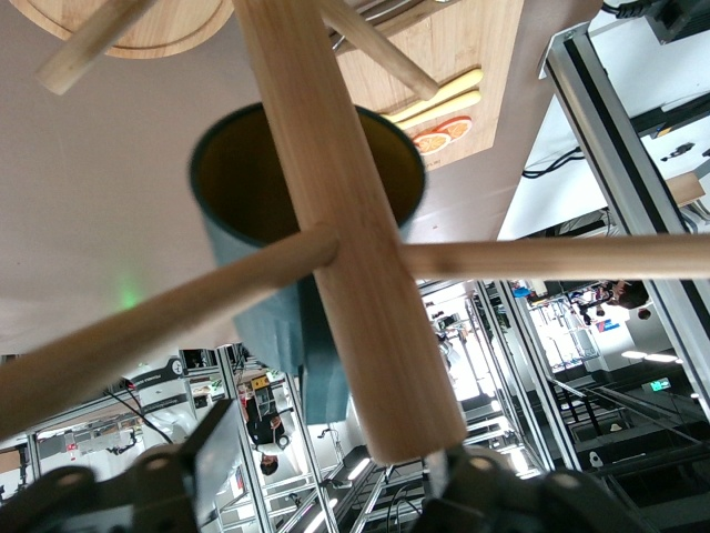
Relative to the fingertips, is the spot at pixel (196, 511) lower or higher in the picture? Lower.
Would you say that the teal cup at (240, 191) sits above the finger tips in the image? Yes.
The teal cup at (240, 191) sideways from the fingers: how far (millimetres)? Left: 33 mm.
